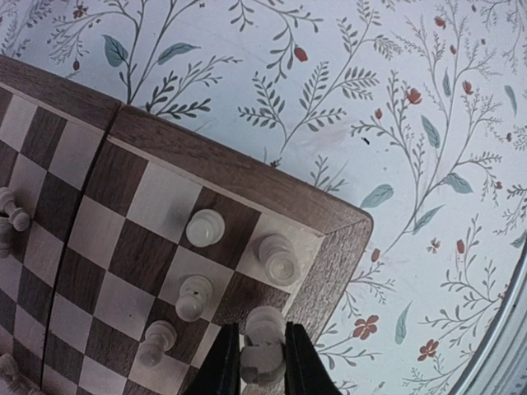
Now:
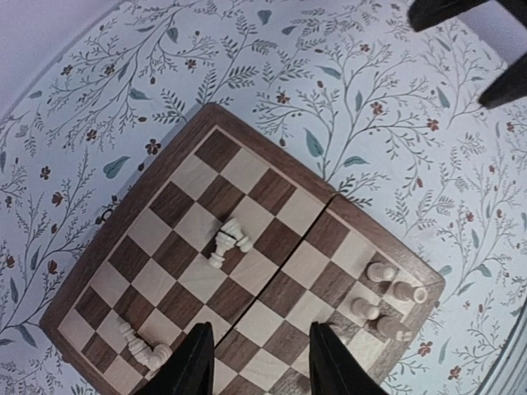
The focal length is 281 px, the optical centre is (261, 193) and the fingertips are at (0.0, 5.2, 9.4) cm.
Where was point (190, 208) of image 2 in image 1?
out of view
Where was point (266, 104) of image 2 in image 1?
[61, 28]
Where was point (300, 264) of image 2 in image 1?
[86, 232]
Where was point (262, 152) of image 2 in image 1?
[31, 89]
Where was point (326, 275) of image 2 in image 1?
[125, 243]
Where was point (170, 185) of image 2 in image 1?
out of view
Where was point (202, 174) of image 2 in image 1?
out of view
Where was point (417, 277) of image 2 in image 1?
[306, 221]
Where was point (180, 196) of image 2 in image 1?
out of view
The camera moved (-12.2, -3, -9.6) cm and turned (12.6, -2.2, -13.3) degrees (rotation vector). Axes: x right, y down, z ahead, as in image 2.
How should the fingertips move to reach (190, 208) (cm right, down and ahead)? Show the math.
Same point in image 1: out of view, so can't triangulate
Depth ~ 22.8 cm
Right of the camera = (x - centre x) * depth / focal length = (190 - 261) * 22.8 / 281 = -5.8 cm
Down from the camera = (y - centre y) * depth / focal length = (208 - 193) * 22.8 / 281 = 1.2 cm
From the fingertips = (right, down, depth) - fingertips = (-5.8, 1.2, 22.8) - (0.0, 5.2, 9.4) = (-5.8, -4.0, 13.4) cm
Between the fingers? no
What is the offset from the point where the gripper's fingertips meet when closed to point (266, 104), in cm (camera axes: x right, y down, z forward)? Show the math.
Same point in image 1: (61, 28)
Lens distortion: too large to triangulate
Depth ~ 27.9 cm
Right of the camera ~ 0.5 cm
Down from the camera ~ -9.1 cm
From the fingertips = (right, down, depth) - fingertips = (0.5, -9.1, 27.9) - (0.0, 5.2, 9.4) = (0.5, -14.3, 18.5) cm
Between the fingers? no
